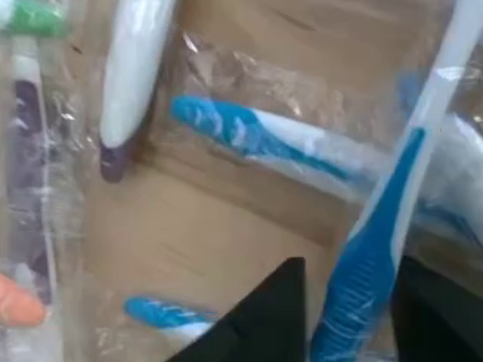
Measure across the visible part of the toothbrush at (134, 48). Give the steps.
True span: about 1.3 cm
Edge pixels: (111, 42), (161, 55)
Span in the image = sqrt((161 - 111)^2 + (55 - 42)^2) = 52 px
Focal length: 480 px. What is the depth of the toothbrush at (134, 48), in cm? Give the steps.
Distance = focal length * true span / span in the image = 480 * 1.3 / 52 = 12.0 cm
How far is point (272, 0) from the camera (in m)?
0.112
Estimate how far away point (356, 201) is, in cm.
11.1
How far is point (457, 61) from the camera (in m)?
0.082
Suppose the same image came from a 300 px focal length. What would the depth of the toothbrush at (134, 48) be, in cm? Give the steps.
Distance = focal length * true span / span in the image = 300 * 1.3 / 52 = 7.5 cm
